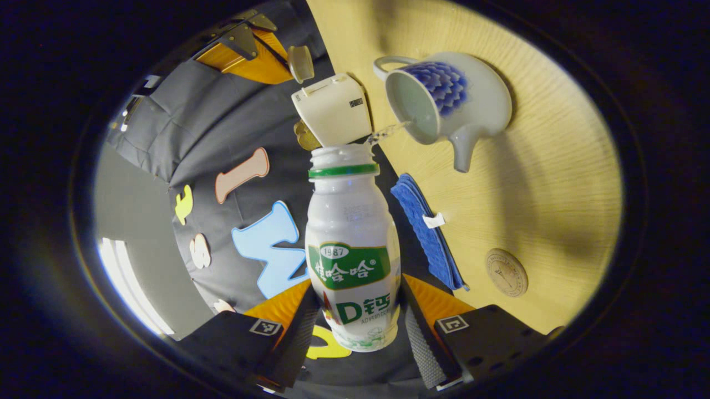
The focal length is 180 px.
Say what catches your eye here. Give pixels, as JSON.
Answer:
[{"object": "round coaster", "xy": [506, 271]}, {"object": "wooden table", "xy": [554, 183]}, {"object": "folded blue cloth", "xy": [427, 232]}, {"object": "teapot", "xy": [472, 94]}, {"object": "lid", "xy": [301, 64]}, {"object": "white water bottle", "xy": [352, 249]}]

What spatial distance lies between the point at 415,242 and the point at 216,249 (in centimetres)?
80.1

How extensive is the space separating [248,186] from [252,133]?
0.242m

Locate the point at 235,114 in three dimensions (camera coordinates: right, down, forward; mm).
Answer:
(-466, -391, 488)

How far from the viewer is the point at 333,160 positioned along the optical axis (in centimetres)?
8.8

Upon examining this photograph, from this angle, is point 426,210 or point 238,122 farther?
point 238,122

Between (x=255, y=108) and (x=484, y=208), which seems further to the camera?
(x=255, y=108)

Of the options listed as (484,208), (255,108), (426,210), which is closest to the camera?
(484,208)

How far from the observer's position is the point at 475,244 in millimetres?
233

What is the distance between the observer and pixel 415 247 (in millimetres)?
514

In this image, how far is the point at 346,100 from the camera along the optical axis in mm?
317

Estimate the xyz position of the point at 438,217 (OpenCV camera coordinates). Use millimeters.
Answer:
(170, 33, 335)

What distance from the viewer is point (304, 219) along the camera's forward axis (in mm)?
530

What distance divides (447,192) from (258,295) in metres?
0.737

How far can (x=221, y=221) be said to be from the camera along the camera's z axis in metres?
0.572

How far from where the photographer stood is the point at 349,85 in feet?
0.977

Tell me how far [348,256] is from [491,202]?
0.589ft

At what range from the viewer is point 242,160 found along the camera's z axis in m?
0.569
